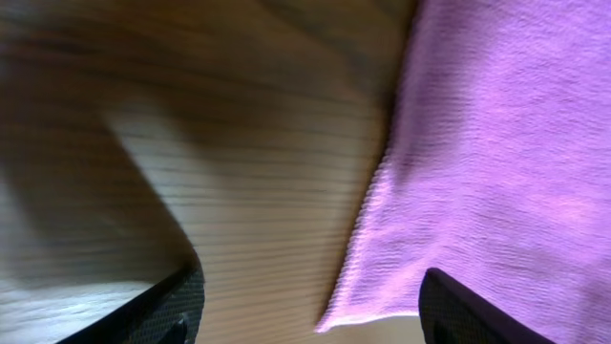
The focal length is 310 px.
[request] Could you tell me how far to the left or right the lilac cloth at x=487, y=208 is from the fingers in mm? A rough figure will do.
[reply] From here, 80 mm to the right.
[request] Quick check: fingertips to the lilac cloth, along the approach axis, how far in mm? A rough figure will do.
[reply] 45 mm more.
